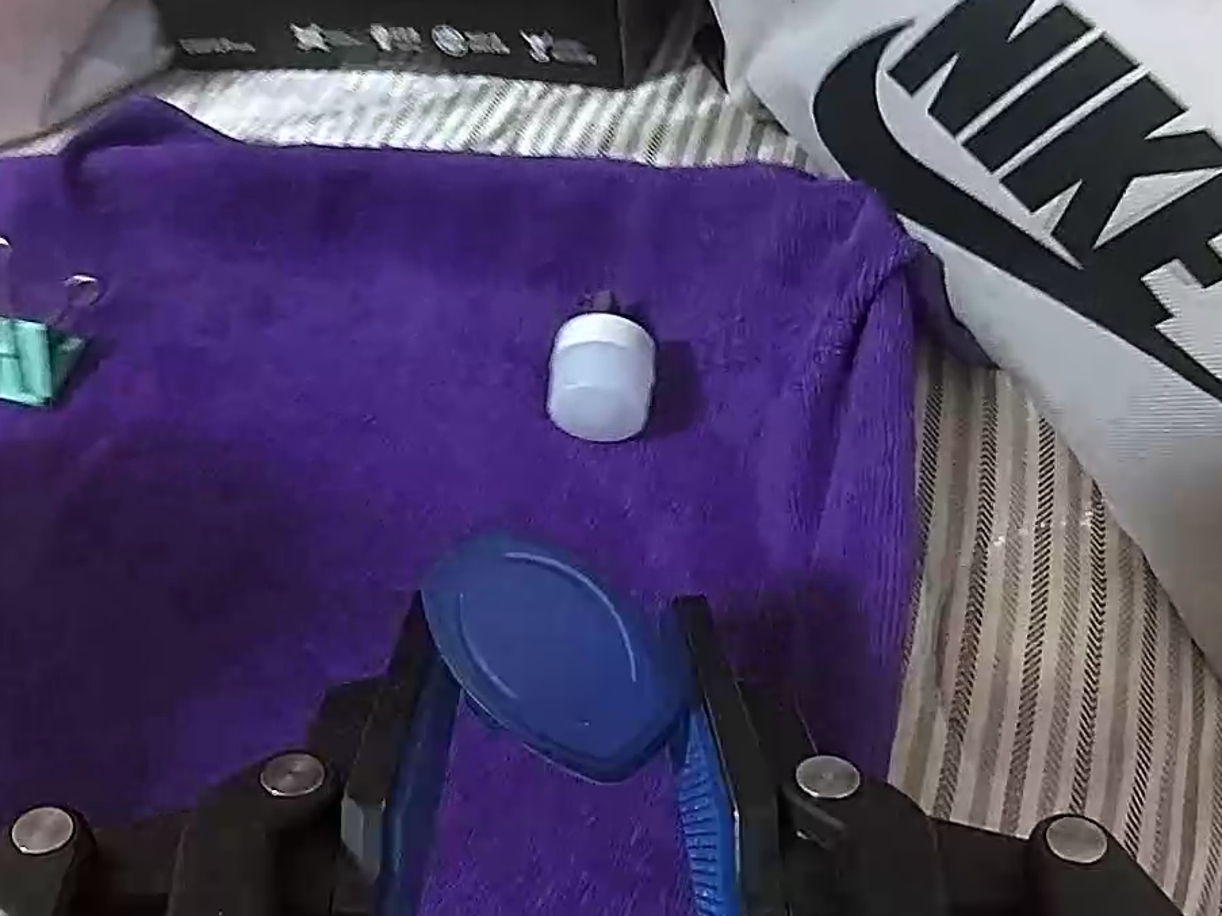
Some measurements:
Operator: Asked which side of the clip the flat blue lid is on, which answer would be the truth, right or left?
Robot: right
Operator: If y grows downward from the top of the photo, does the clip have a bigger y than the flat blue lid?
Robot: no
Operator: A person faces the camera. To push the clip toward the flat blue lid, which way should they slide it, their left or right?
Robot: left
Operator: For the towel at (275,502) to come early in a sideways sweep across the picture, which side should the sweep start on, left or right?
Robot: left
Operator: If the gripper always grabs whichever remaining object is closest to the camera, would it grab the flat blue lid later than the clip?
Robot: no
